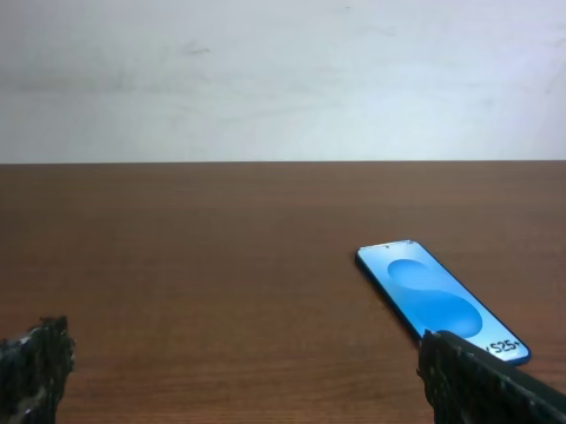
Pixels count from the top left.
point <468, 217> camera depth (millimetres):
504
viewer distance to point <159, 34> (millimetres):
519
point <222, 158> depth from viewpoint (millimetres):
623
